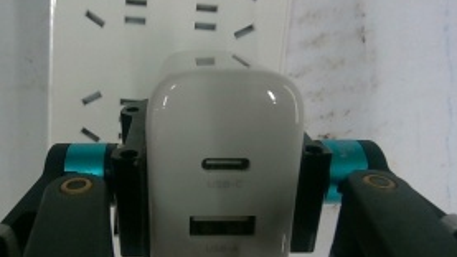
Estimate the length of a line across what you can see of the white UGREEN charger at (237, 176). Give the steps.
Real span ≈ 3.0 cm
Endpoints: (149, 176), (297, 176)
Span in pixels = 297 - 149 = 148 px
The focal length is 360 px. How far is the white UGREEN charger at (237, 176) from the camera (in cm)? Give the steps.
Distance from the camera = focal length * real span / span in pixels = 360 * 3.0 / 148 = 7.3 cm
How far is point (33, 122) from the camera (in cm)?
16.3
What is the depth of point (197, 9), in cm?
12.7
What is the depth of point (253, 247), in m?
0.078
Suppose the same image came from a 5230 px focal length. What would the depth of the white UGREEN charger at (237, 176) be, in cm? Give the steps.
Distance from the camera = focal length * real span / span in pixels = 5230 * 3.0 / 148 = 106.0 cm
